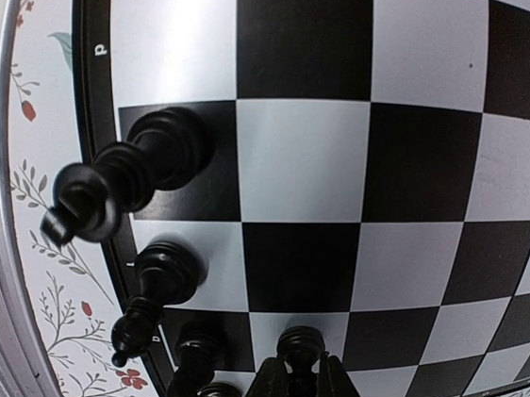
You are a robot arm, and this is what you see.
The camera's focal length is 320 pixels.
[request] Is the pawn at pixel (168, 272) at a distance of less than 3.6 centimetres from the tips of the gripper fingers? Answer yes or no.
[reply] no
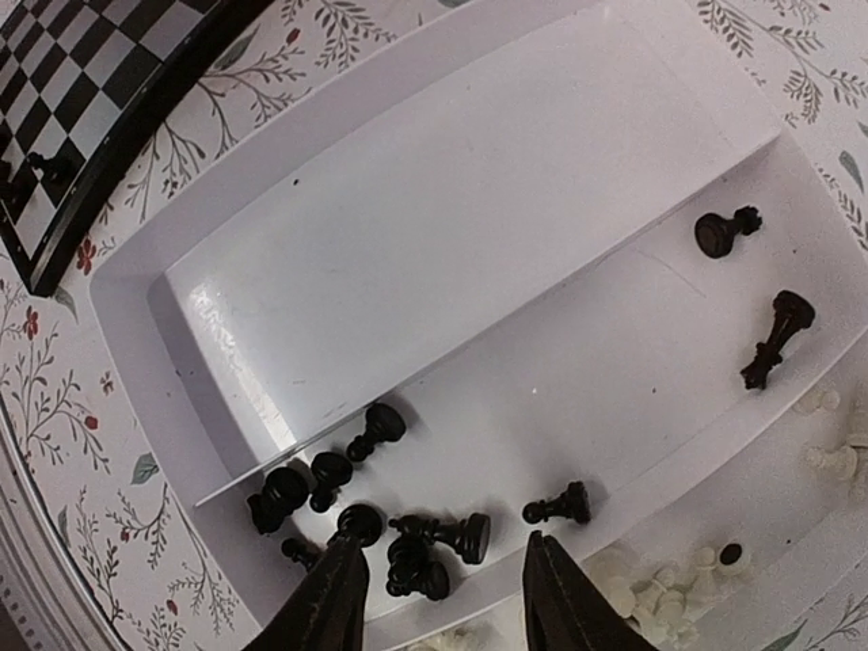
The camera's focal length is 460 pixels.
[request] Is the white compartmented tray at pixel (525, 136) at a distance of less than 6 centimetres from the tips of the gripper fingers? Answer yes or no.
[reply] no
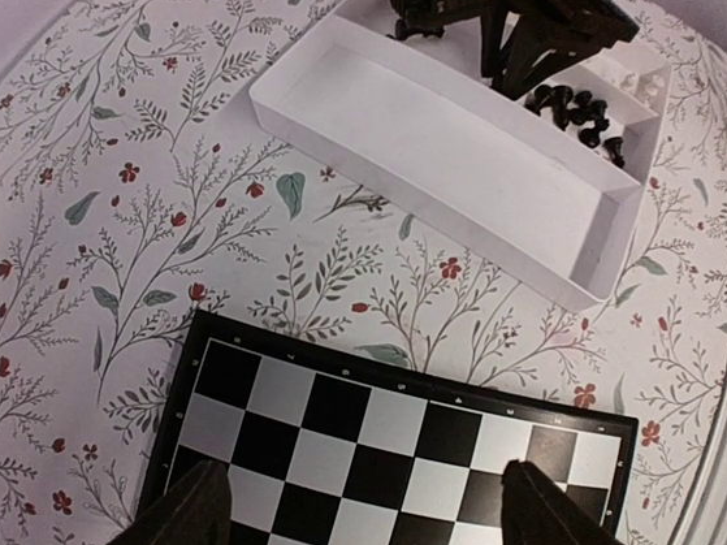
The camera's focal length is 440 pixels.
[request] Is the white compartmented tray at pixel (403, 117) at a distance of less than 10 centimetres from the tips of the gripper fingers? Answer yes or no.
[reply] no
